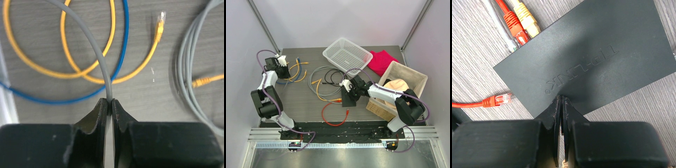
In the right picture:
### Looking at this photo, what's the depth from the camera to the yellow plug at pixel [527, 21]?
13.5 centimeters.

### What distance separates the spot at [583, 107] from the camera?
15.6 centimeters.

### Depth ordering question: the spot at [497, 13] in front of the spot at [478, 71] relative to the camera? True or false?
True.

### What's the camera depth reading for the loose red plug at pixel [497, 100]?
17.5 centimeters.

